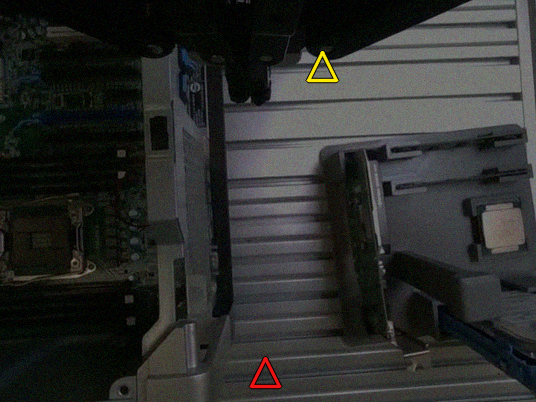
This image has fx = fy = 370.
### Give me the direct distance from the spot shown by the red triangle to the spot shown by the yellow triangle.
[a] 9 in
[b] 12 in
[b]

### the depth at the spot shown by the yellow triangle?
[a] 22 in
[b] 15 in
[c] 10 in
[b]

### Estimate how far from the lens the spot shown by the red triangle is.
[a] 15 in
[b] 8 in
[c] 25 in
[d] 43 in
[a]

